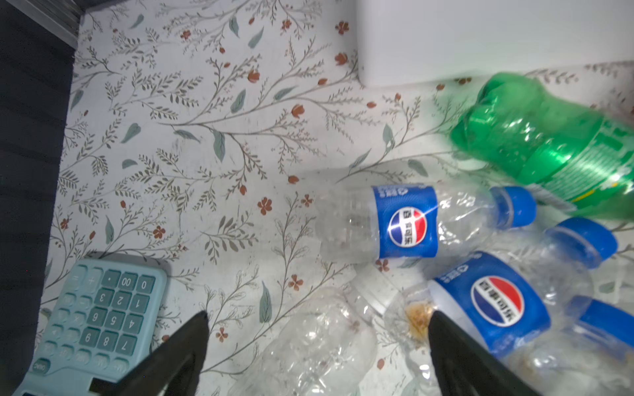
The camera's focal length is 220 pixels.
Measuring the gap starting at the gripper and ending at the pale blue calculator, which direction would the ruler point, from the camera's view, right or left? Left.
Pulled directly away from the camera, would the pale blue calculator lead the way ahead of the green plastic bottle located at 553,142? Yes.
Would denying that the green plastic bottle located at 553,142 is to the right of the pale blue calculator be a mistake? Yes.
Which of the green plastic bottle located at 553,142 or the pale blue calculator could the wrist camera touch with a longer straight move? The pale blue calculator.
Viewing this photo on a small screen that starts at the top and scrolls down, which of the green plastic bottle located at 553,142 or the pale blue calculator comes into view last? The pale blue calculator.
